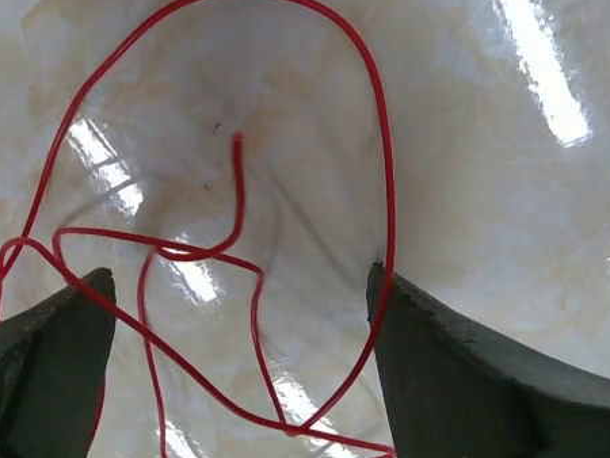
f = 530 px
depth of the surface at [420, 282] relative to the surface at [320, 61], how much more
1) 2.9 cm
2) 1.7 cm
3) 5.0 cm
1
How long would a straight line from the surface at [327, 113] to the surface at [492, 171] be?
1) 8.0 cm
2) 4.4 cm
2
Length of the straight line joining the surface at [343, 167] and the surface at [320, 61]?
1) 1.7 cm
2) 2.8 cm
2
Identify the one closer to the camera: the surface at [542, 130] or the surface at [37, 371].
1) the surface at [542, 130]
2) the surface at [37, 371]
2
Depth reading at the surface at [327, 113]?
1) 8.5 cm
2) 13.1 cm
2
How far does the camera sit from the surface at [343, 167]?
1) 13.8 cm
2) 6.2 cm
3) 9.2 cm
1
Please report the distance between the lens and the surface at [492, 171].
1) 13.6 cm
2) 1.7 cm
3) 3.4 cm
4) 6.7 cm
1
